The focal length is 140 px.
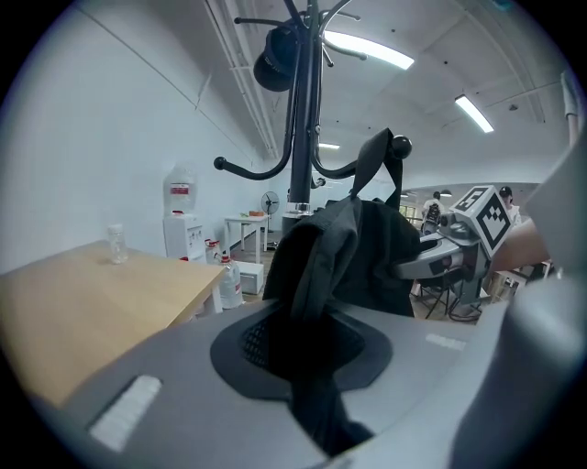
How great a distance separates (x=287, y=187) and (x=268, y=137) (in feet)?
6.04

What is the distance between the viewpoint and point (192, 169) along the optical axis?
3.481 ft

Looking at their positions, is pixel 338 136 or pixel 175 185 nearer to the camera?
pixel 175 185

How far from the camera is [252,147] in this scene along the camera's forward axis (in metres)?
3.25

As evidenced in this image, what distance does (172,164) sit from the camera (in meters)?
1.01

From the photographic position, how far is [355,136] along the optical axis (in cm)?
391.0

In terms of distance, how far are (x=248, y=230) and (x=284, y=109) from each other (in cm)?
337.7

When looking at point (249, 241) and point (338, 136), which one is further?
point (338, 136)

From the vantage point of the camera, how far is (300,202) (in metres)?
0.20

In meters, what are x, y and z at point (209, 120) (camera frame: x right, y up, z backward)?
(-1.143, 1.499, -1.376)

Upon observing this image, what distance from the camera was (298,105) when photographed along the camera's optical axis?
0.17 metres

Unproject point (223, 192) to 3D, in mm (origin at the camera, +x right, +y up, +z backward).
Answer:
(-1206, 661, -2135)

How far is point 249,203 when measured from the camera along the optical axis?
3512mm

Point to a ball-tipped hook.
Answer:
(401, 145)

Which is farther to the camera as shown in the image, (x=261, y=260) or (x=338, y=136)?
(x=338, y=136)

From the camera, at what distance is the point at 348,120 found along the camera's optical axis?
316.2cm

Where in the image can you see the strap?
[378,166]

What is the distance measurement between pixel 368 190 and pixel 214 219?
5069 millimetres

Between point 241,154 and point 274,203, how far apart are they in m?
2.10
